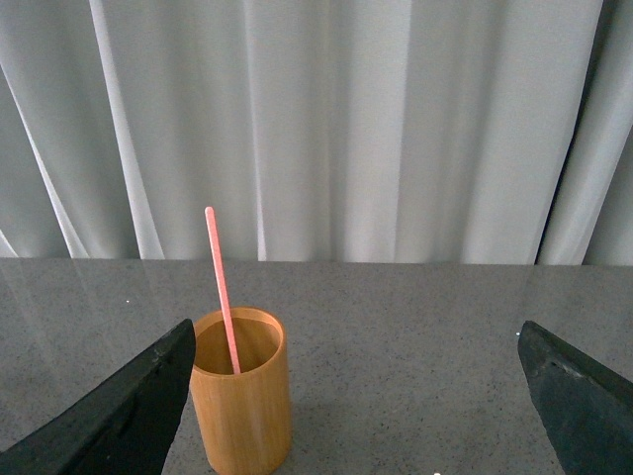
Find the gripper displacement, left-right and up-down in the camera view, that aligns it with the holder seen at [242, 391]. Answer in a sentence.

The sideways and vertical offset from the gripper's axis to the holder seen at [242, 391] is 6.2 centimetres to the left and 16.6 centimetres down.

